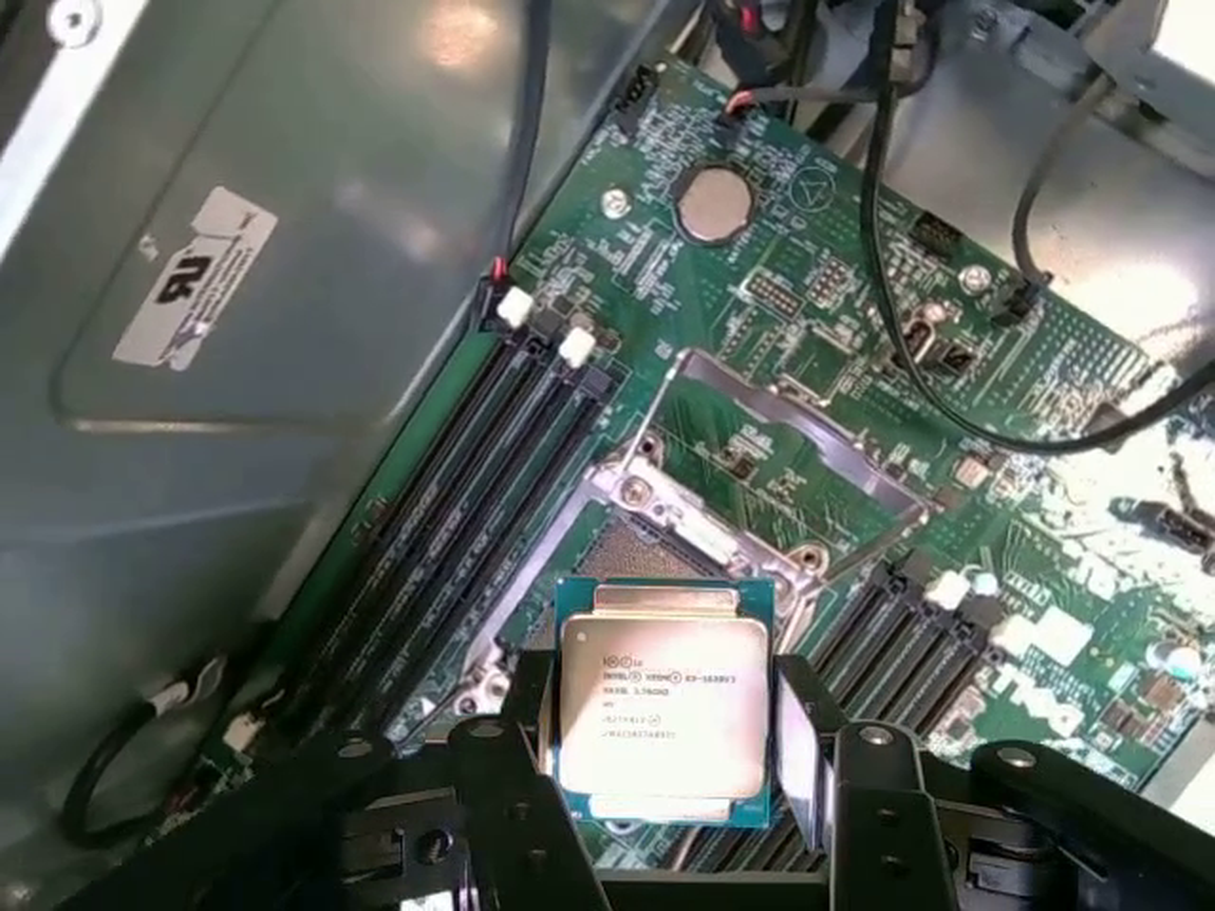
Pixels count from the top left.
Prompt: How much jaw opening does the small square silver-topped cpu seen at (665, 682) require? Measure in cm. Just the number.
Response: 3.9

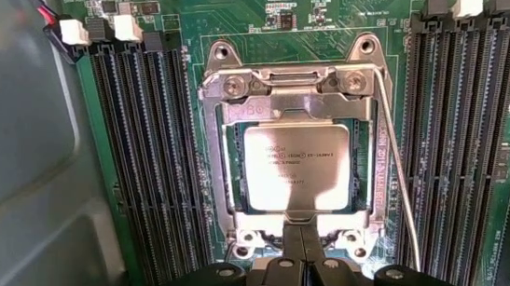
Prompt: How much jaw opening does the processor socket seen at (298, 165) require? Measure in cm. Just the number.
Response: 4.4

